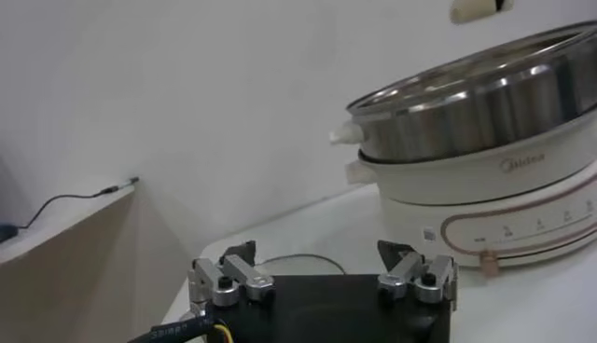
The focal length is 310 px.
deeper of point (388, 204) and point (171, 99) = point (171, 99)
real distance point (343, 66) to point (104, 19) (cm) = 54
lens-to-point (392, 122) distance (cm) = 34
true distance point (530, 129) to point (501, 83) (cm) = 5
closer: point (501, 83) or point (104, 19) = point (501, 83)
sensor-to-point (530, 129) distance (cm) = 28
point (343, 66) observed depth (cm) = 69
